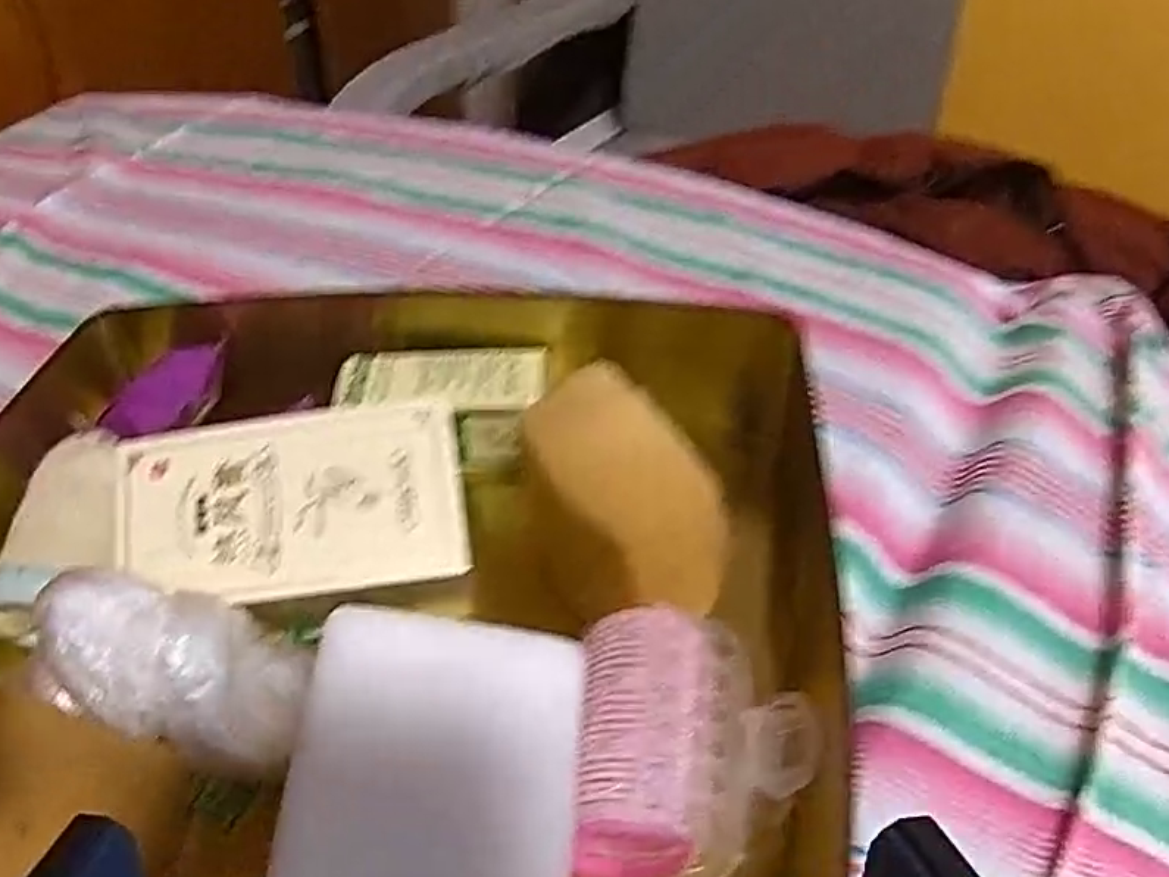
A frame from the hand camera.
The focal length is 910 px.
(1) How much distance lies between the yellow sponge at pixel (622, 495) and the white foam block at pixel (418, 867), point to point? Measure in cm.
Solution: 11.0
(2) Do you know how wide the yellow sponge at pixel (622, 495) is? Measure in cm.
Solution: 5.0
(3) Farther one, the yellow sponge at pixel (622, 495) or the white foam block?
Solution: yellow sponge
